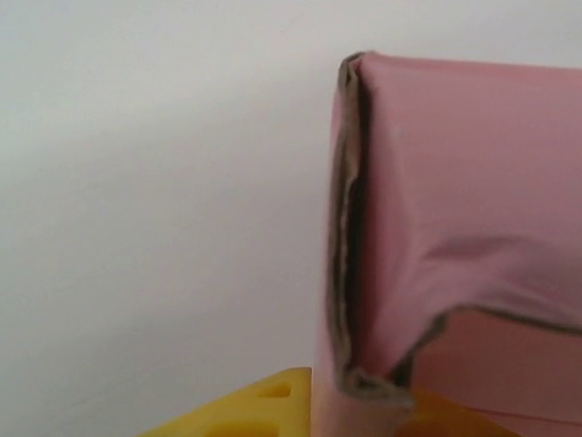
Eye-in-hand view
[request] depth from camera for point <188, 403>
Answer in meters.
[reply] Roughly 0.13 meters.
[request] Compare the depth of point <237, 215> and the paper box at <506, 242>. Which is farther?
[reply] I think point <237, 215>.
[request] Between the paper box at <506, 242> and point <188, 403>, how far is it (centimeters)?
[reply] I get 10 centimeters.
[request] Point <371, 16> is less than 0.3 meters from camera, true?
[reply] yes
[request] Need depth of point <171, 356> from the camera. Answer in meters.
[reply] 0.14 meters from the camera.
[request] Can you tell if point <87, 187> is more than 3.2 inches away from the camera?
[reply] yes
